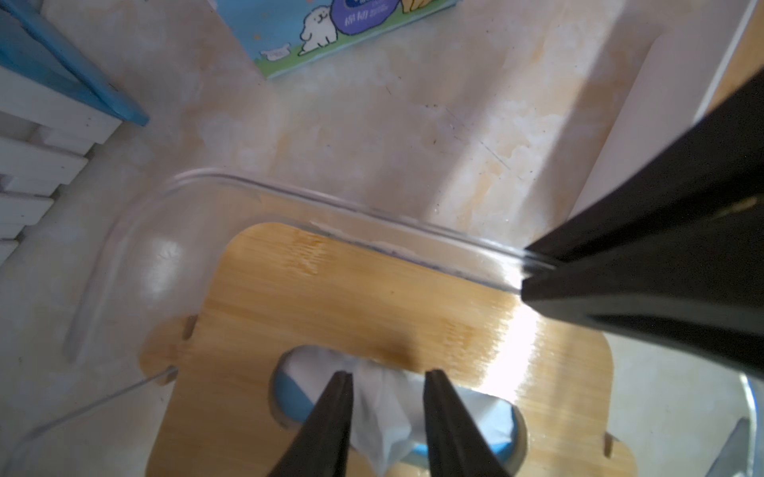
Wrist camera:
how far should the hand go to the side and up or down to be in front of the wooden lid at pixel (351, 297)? left 0.5 inches / up 0.9 inches
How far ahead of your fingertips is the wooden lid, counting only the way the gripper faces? 0.7 inches
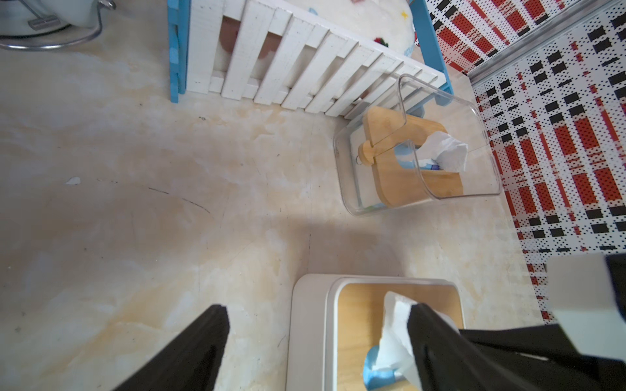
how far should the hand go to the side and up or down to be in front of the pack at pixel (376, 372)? right 1.8 inches / down 4.0 inches
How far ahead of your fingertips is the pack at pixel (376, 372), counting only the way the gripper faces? 1.2 inches
